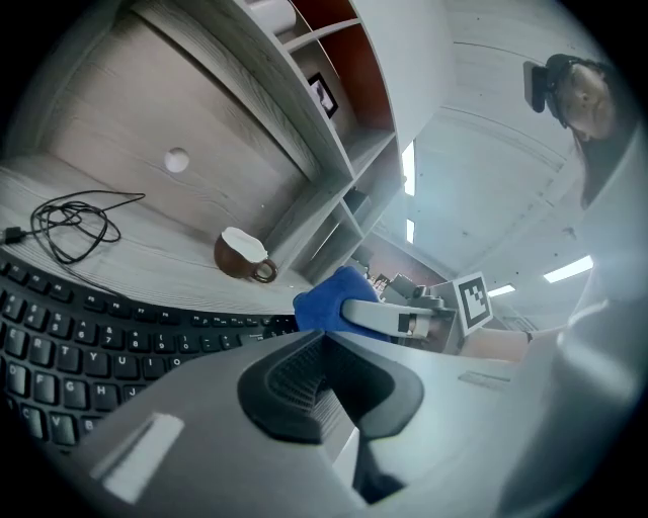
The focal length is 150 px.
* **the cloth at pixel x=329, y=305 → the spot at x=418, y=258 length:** 526.5 cm
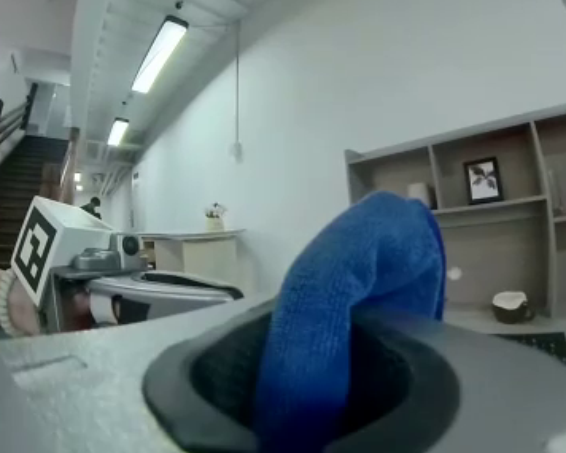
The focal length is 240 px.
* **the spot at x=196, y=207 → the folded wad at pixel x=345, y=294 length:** 233.2 cm
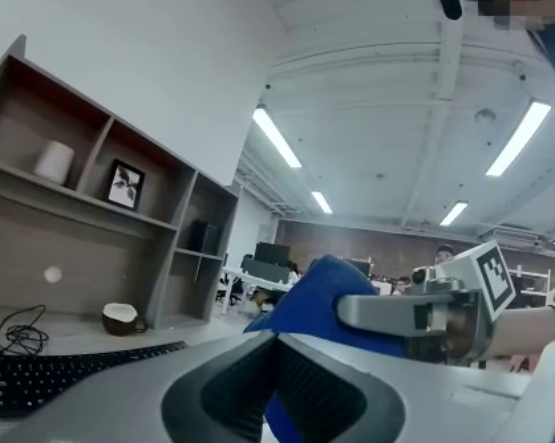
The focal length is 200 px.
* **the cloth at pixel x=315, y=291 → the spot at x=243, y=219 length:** 472.7 cm
